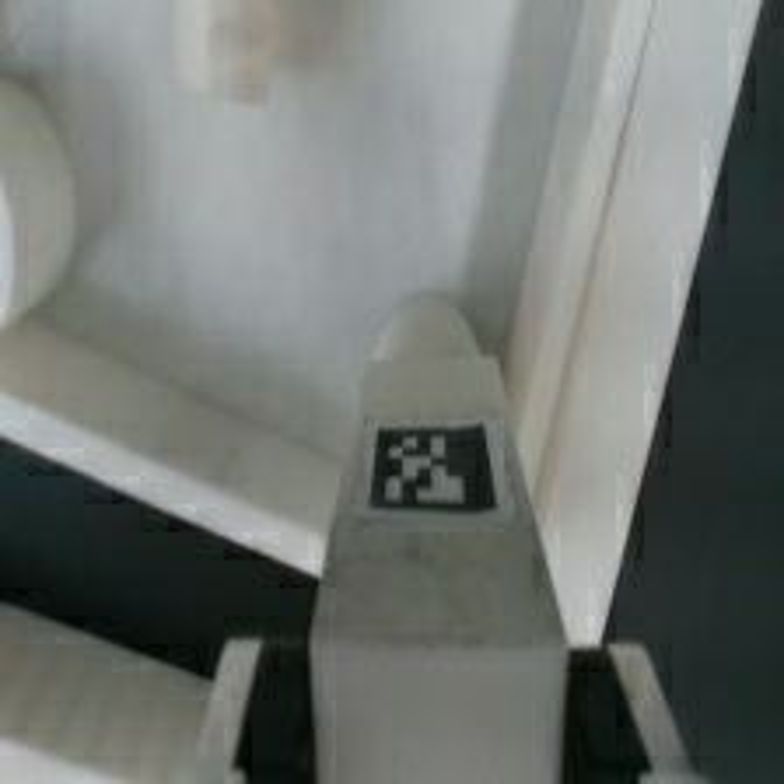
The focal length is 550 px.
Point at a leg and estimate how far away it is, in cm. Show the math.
Position in the image: (439, 526)
Opposite edges: (330, 540), (537, 540)
Apparent size = 537 - 330 = 207 px
True size ≈ 2.8 cm
Depth = focal length × true size / apparent size = 550 × 2.8 / 207 = 7.4 cm
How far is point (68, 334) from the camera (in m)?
0.15
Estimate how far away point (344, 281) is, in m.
0.15
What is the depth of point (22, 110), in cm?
13.8
